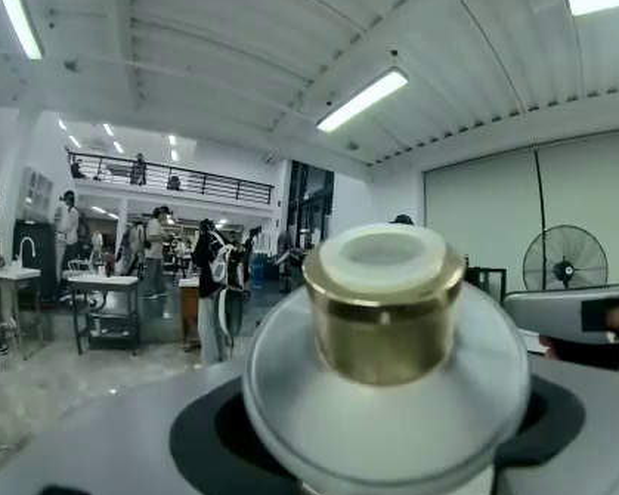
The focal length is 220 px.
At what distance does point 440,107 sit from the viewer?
1.968 metres

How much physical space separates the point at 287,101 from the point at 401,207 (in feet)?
7.517

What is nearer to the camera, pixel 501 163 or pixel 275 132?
pixel 501 163

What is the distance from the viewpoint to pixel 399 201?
3.397 meters

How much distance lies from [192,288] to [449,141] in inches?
147.13

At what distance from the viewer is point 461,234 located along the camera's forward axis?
259.7cm

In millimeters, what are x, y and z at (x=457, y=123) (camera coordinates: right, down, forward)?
(1780, -1620, 2176)

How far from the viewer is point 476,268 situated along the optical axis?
6.227 feet

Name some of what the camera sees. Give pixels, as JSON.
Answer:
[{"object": "container", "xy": [384, 316]}]

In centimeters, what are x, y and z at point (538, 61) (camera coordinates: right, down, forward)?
(181.7, -167.2, 89.0)

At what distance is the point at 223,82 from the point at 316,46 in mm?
1022

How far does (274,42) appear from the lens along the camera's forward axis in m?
1.545

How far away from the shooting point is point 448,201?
2.789 m

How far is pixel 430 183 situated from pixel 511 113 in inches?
62.59

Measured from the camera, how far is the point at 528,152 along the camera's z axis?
172.3 cm

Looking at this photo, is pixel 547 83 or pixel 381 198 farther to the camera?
pixel 381 198

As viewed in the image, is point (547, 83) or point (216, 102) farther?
point (216, 102)

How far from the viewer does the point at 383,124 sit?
2.584 metres
